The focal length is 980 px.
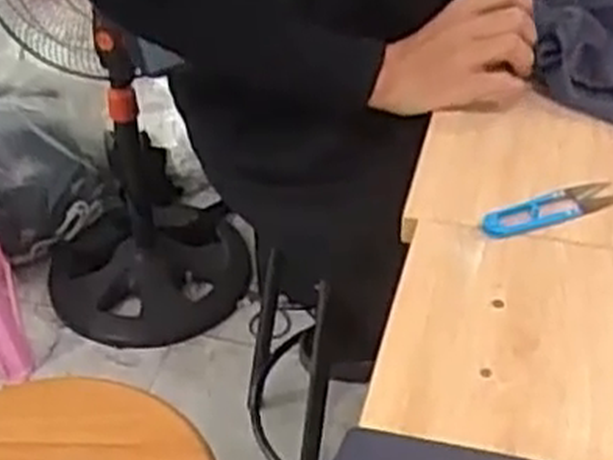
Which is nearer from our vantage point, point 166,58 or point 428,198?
point 428,198

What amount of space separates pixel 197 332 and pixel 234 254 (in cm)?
17.9

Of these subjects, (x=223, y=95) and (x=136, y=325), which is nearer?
(x=223, y=95)

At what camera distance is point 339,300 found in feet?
4.268

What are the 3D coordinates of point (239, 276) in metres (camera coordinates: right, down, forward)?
(-0.122, 0.085, 1.784)

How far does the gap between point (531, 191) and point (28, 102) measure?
119.6cm

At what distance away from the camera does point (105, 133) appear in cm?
180.9

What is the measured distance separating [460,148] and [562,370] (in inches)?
9.27

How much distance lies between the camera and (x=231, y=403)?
154.1 centimetres

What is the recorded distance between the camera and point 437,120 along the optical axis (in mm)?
865

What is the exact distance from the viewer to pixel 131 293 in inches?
67.60

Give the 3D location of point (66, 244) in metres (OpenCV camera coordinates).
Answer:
(-0.445, 0.026, 1.801)

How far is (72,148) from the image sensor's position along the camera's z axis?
177.7cm

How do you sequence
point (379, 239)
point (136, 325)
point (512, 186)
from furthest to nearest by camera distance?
point (136, 325), point (379, 239), point (512, 186)

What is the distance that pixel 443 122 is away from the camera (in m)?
0.861

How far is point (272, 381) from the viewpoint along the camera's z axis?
159.7 cm

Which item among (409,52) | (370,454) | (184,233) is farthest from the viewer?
(184,233)

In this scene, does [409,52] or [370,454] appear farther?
[409,52]

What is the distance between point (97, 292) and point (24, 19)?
587 millimetres

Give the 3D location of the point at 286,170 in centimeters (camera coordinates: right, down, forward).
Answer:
(-2.0, -5.7, 96.1)

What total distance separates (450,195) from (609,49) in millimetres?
246

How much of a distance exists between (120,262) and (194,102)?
0.830 metres

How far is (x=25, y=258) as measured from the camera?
69.54 inches
